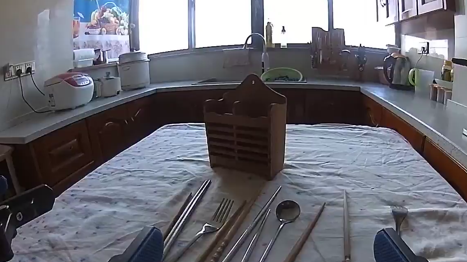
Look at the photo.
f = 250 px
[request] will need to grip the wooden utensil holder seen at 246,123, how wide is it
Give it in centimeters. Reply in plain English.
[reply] The breadth of the wooden utensil holder seen at 246,123 is about 16 cm.
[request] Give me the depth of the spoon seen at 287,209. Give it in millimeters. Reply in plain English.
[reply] The estimated depth of the spoon seen at 287,209 from the camera is 353 mm.
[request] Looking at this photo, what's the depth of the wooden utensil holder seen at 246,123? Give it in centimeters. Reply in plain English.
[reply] From the lens, the wooden utensil holder seen at 246,123 is about 45 cm away.
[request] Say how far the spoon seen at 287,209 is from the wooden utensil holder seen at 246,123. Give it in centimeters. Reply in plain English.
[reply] The wooden utensil holder seen at 246,123 lies at a distance from the spoon seen at 287,209 of about 18 cm.
